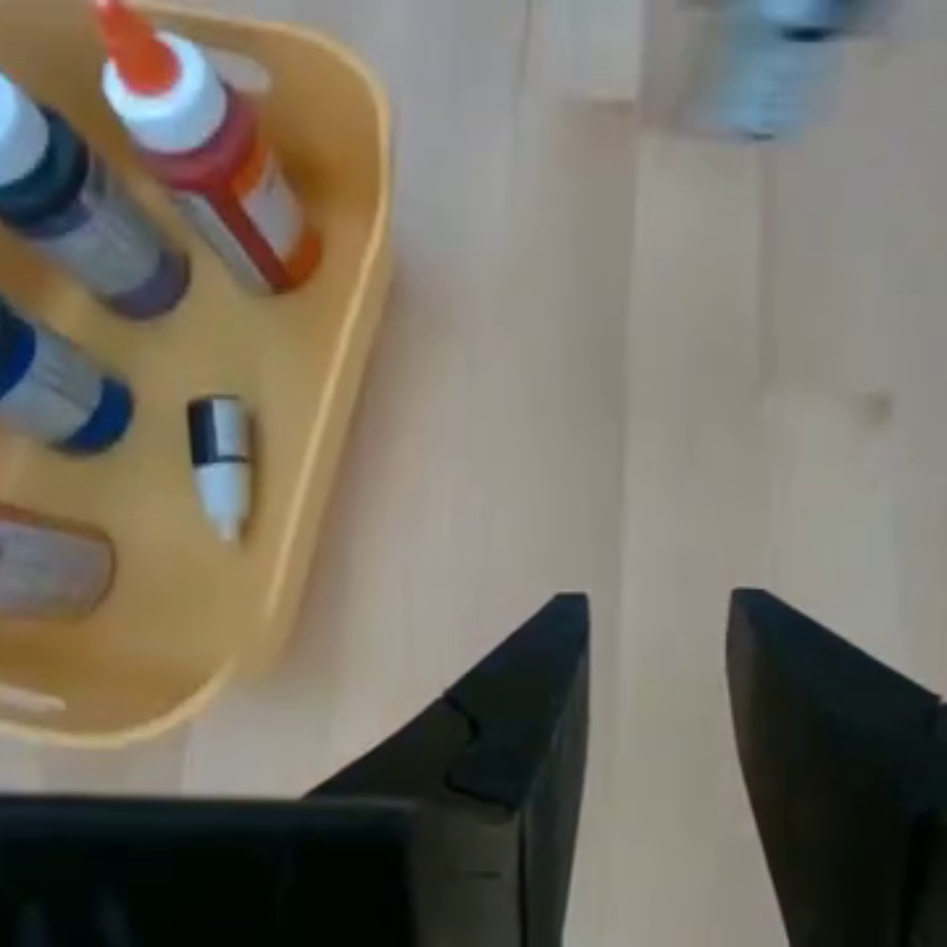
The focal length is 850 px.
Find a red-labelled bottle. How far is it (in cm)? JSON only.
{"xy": [190, 119], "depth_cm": 22.5}
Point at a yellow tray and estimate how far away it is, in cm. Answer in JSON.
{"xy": [96, 682], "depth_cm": 25.3}
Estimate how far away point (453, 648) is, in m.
0.283
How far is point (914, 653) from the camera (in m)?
0.282
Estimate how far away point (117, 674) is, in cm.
26.8
